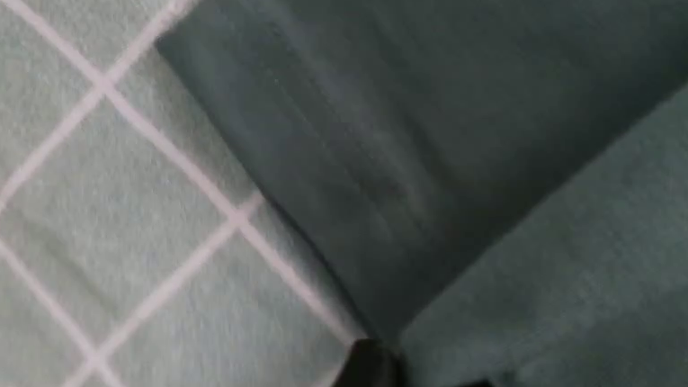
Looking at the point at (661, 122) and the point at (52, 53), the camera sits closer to the point at (661, 122).
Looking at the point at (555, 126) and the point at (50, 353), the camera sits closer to the point at (555, 126).
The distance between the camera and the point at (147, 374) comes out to 18.8 centimetres.
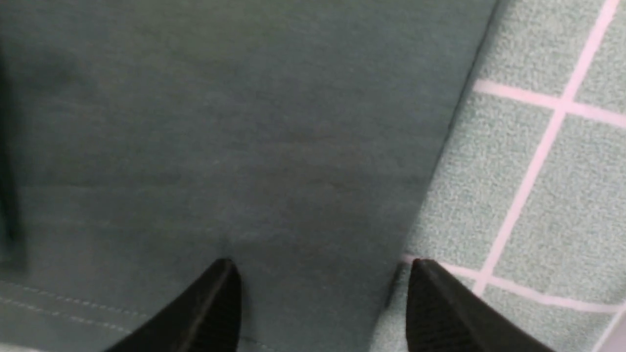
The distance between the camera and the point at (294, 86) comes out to 9.7 centimetres.
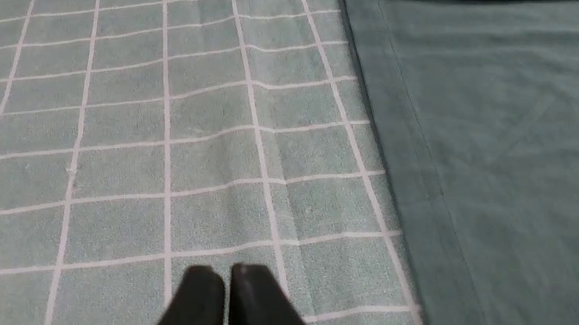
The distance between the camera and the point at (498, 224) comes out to 31.2 centimetres.
